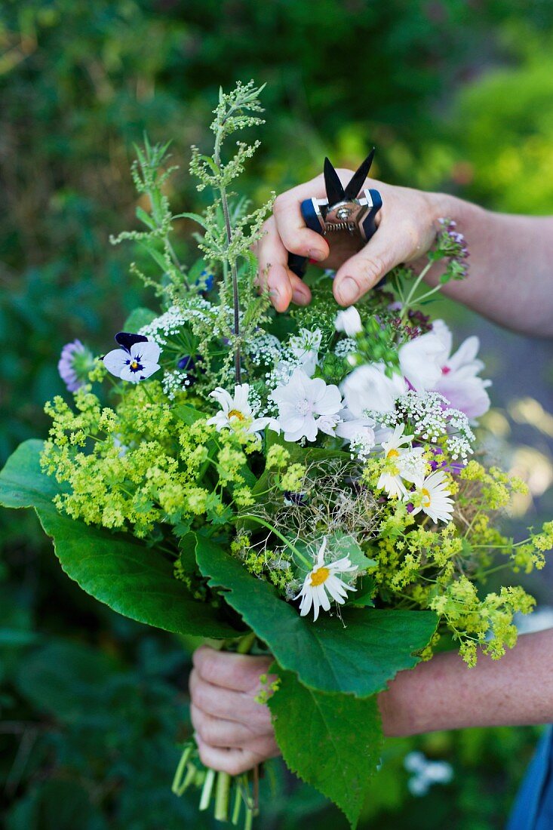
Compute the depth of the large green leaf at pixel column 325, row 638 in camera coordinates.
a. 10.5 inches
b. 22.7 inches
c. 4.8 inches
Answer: b
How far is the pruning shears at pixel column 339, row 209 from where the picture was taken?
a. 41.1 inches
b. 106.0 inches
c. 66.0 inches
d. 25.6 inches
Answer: d
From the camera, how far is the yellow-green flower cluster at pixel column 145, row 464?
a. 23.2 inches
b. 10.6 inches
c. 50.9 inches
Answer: a
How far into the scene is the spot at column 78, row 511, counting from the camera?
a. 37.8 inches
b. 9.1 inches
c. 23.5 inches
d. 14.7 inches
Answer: c
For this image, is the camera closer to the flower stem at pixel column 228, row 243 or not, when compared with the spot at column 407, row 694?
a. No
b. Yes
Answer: b
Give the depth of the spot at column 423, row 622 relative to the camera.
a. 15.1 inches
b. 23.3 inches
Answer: b
